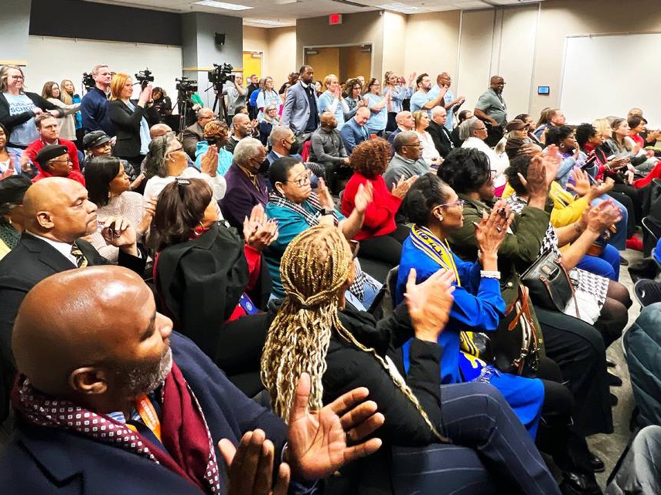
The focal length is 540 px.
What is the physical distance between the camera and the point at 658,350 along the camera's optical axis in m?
2.10

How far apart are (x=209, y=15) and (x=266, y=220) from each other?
1170cm

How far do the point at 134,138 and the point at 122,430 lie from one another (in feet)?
14.8

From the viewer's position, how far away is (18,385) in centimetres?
90

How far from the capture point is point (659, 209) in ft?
11.8

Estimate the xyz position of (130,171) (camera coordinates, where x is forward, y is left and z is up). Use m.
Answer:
(4.15, 1.57, 0.60)

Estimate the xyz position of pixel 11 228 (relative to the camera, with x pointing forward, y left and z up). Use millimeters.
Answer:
(2179, 1335, 81)

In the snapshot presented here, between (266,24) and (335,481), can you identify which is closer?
(335,481)

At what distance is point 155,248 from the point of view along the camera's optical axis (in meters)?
2.19

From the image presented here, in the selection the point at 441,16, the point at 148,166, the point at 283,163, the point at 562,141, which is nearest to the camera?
the point at 283,163

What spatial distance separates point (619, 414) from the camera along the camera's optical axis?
8.92 ft

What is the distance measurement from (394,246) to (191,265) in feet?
5.52

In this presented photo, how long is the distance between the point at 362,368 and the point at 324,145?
4.33m

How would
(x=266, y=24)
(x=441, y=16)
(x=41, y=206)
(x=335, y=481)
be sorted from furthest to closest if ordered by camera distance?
(x=266, y=24) > (x=441, y=16) > (x=41, y=206) > (x=335, y=481)

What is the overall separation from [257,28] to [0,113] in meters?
13.0

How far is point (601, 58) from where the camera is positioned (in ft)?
36.7

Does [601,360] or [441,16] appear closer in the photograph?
[601,360]

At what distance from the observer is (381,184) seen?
3.52 metres

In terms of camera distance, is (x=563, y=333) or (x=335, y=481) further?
(x=563, y=333)

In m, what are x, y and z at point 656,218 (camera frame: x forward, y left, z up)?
(3.64, -2.08, 0.18)

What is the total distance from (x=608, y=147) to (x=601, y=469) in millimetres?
4761

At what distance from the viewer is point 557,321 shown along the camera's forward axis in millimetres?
2491

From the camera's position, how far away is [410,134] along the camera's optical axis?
435 centimetres
